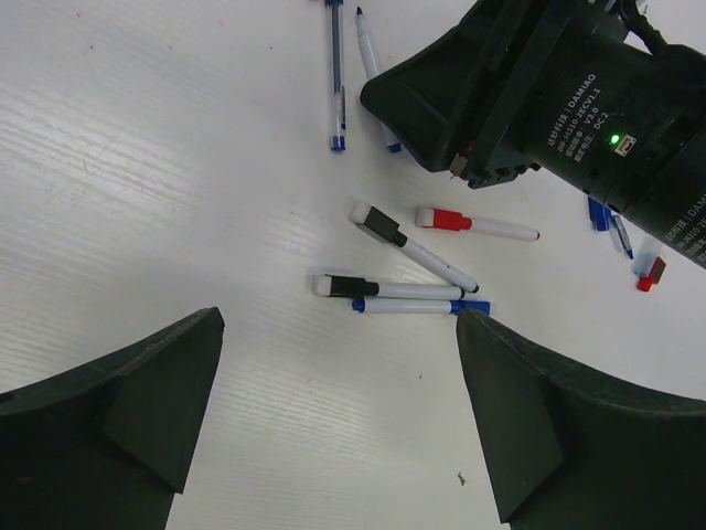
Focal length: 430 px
Straight-line range from the fingertips to the blue cap near [337, 140]: 13.8 centimeters.
